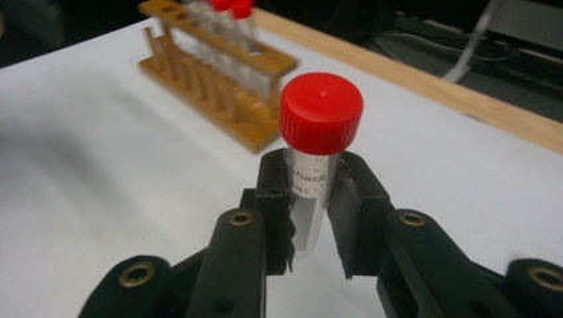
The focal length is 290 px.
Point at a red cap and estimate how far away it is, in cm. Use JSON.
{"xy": [321, 105], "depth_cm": 6.1}
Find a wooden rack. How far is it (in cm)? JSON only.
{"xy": [243, 111], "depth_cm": 33.7}
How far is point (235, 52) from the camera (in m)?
0.289
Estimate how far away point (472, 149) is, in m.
0.321
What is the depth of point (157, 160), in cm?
30.5
